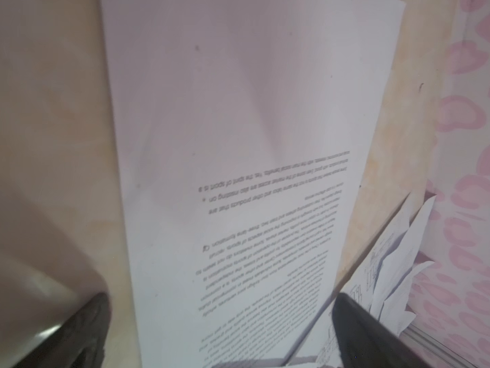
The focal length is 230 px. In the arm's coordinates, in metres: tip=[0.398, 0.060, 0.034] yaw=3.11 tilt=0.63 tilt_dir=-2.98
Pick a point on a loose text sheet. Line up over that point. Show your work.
Loose text sheet: pixel (237, 113)
Spot straight below the gripper: (185, 265)
Gap right in the picture: about 0.031 m
Gap up in the picture: about 0.068 m
Picture right, in the arm's axes = (cos(yaw), sin(yaw)) = (cos(3.11), sin(3.11)) = (-1.000, 0.032)
Picture up, in the arm's axes = (-sin(yaw), cos(yaw)) = (-0.032, -1.000)
Move = gap right * picture right + gap up * picture up = 0.031 * (-1.000, 0.032) + 0.068 * (-0.032, -1.000) = (-0.033, -0.067) m
New position = tip + move = (0.398, 0.060) + (-0.033, -0.067) = (0.365, -0.007) m
Length of the move = sqrt((-0.033)^2 + (-0.067)^2) = 0.075 m
Already lined up (within 0.02 m)? 0.075 >= 0.02, so no
